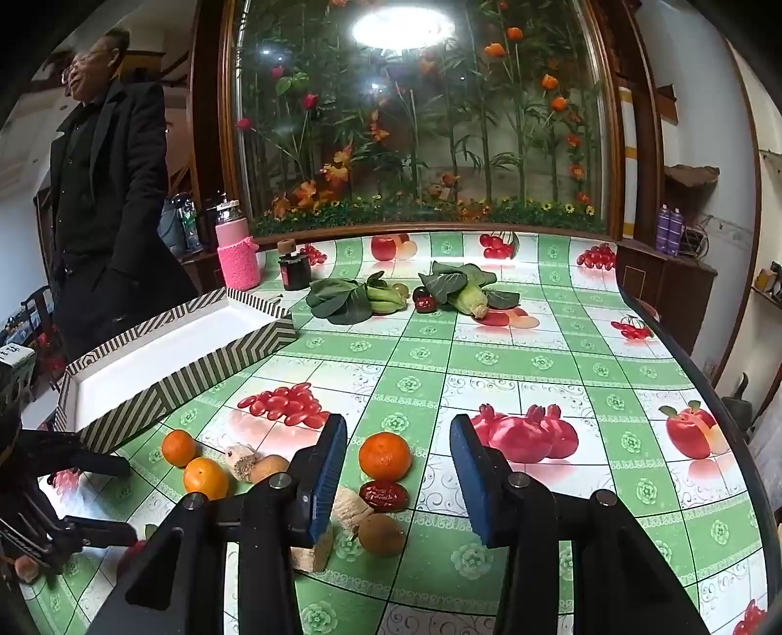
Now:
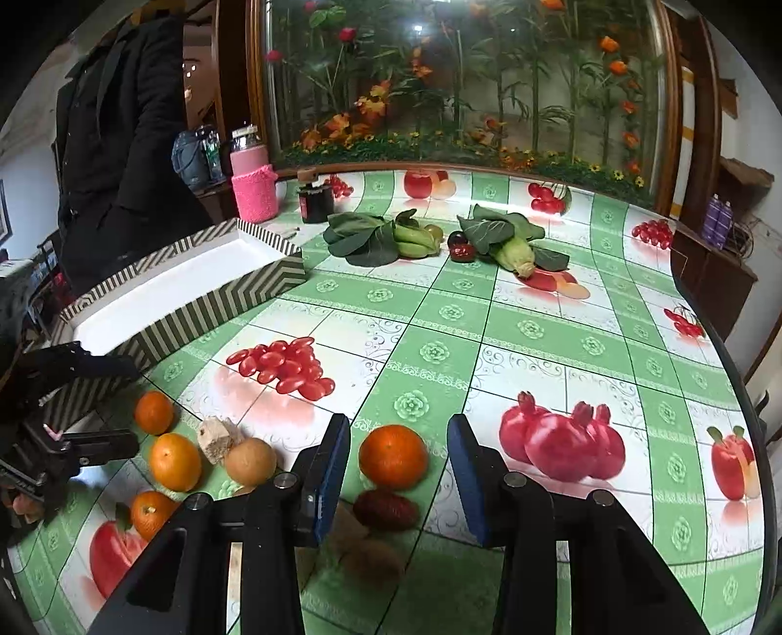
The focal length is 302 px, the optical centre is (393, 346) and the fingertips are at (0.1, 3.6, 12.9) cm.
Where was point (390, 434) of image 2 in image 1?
[381, 439]
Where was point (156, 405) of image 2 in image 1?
[181, 439]
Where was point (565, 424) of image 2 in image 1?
[521, 423]
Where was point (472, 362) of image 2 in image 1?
[440, 388]
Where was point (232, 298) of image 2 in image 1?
[236, 355]
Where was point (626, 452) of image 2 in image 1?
[578, 436]
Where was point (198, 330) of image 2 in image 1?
[208, 383]
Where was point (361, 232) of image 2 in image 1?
[339, 295]
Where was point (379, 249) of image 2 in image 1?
[355, 309]
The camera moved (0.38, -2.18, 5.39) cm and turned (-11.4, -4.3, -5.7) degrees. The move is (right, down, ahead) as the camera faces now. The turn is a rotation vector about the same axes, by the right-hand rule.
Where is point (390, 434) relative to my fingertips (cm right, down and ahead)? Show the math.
Match in image 1: (381, 439)
Lens distortion: small
Without the rotation = (381, 439) rotated by (11.4, 4.3, 5.7) degrees = (398, 376)
Parallax in y = 376 - 434 = -58 px
Pixels from centre = 376 - 346 = 30 px
Depth = (focal length · move down - pixels from centre · move ahead) / parallax = (302 · (-2.18) - 30 · 5.39) / (-58) = (-658.36 - 161.7) / (-58) = -820.06 / (-58) = 14.1 cm
Right of the camera = (x - centre x) · depth / focal length = (390 - 393) · 14.1 / 302 = -0.1 cm
Down from the camera = (y - centre y) · depth / focal length = (434 - 346) · 14.1 / 302 = 4.1 cm
From the fingertips = (right, down, depth) - fingertips = (-0.1, 4.1, 14.1) - (0.1, 3.6, 12.9) = (-0.2, 0.5, 1.2) cm
If I closed now, would that point be between the fingertips? maybe
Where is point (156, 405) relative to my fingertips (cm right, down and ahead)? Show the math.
Match in image 1: (181, 439)
Lens distortion: too large to triangulate
Depth ≈ 15.5 cm
Right of the camera ≈ -16.1 cm
Down from the camera ≈ 3.9 cm
From the fingertips = (right, down, depth) - fingertips = (-16.1, 3.9, 15.5) - (0.1, 3.6, 12.9) = (-16.2, 0.3, 2.6) cm
If I closed now, would that point be between the fingertips? no
